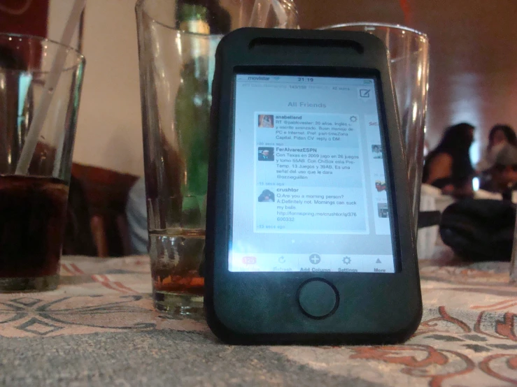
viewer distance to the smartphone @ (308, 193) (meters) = 0.245
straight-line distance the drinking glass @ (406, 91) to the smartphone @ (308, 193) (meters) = 0.119
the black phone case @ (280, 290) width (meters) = 0.073
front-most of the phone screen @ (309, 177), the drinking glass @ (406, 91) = phone screen
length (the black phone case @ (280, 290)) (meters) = 0.113
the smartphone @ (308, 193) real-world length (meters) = 0.119
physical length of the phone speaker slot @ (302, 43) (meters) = 0.046
